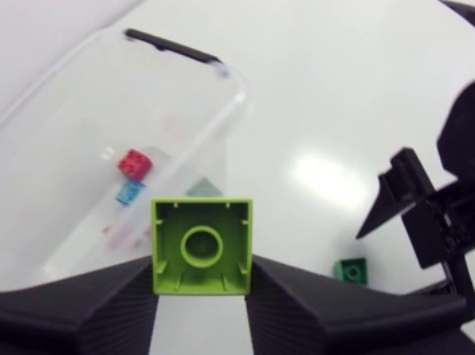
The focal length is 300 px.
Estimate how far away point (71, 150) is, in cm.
31.3
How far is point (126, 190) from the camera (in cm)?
36.5
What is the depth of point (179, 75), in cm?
25.0
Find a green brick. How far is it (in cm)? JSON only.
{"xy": [200, 225], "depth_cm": 9.9}
